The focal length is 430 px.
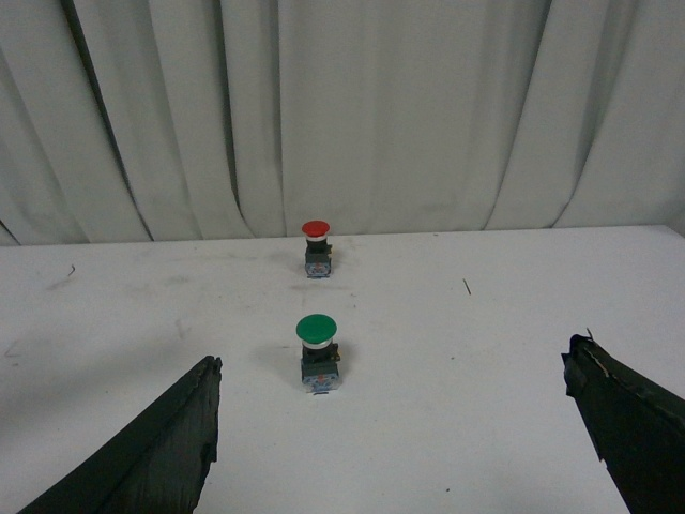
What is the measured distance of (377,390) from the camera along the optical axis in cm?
43.2

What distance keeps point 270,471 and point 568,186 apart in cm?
58.5

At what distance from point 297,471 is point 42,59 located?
22.95 inches

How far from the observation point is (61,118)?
58.0 cm

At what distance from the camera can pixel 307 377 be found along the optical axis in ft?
1.355

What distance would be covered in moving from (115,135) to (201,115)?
13.1cm

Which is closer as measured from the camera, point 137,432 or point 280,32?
point 137,432

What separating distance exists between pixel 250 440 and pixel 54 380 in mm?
242

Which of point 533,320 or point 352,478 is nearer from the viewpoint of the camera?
point 352,478

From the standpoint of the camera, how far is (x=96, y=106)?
1.899 ft

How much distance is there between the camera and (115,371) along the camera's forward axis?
1.528 feet

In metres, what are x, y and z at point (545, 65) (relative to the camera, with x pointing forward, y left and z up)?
(0.543, -0.259, 0.252)

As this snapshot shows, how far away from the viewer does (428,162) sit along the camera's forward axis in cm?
63.0

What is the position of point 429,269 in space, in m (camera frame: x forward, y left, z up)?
(0.621, -0.126, -0.010)

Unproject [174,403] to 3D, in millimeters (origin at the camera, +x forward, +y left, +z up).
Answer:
(82, 33, -27)

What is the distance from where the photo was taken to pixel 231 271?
62.9 cm

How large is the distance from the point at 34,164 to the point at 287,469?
0.590 metres

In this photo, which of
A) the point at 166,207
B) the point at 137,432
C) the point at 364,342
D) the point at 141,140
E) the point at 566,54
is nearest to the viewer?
the point at 137,432

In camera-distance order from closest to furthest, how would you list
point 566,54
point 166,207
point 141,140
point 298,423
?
point 298,423, point 566,54, point 141,140, point 166,207

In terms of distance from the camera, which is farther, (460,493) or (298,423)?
(298,423)

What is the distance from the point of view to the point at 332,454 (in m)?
0.372

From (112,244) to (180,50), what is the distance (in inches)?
13.74

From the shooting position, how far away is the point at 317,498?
340mm
